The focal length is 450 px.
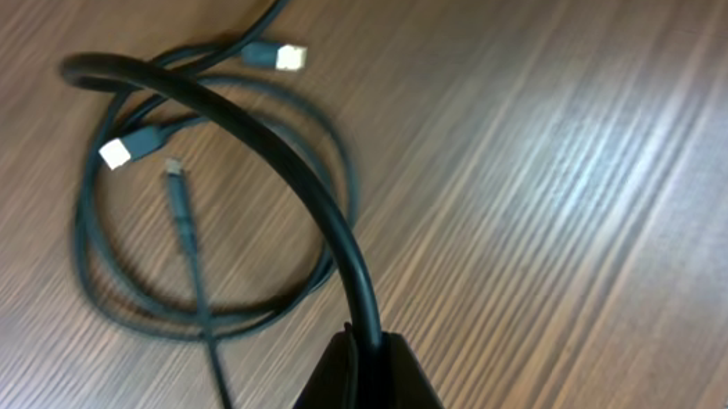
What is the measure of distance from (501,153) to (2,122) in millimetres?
271

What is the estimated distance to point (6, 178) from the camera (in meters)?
0.22

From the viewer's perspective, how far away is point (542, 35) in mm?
281

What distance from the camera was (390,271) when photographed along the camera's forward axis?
270 millimetres

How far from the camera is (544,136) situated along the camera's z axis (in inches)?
11.32

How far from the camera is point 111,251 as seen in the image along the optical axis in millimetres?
235

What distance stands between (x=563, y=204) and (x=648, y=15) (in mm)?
144

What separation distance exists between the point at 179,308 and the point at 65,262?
6.0cm

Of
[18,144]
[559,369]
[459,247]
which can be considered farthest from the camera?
[559,369]

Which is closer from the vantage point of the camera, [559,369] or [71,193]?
[71,193]

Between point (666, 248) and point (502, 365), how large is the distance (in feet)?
0.48

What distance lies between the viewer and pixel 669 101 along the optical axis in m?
0.31

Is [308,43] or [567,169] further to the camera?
[567,169]

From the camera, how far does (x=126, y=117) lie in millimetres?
230

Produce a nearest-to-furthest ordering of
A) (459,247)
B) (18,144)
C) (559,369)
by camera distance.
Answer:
(18,144) → (459,247) → (559,369)

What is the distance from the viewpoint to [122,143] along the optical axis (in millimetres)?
226

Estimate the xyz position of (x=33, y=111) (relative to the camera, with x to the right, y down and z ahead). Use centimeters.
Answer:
(-16.4, -4.6, 22.2)

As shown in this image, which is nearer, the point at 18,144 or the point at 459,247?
the point at 18,144

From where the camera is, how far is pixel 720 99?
0.32 m

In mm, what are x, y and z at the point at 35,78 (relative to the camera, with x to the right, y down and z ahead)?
(-163, -63, 221)

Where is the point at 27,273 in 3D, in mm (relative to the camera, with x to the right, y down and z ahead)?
(-169, 35, 227)

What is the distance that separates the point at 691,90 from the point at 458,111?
0.18 meters

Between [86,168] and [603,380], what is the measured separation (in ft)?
1.14
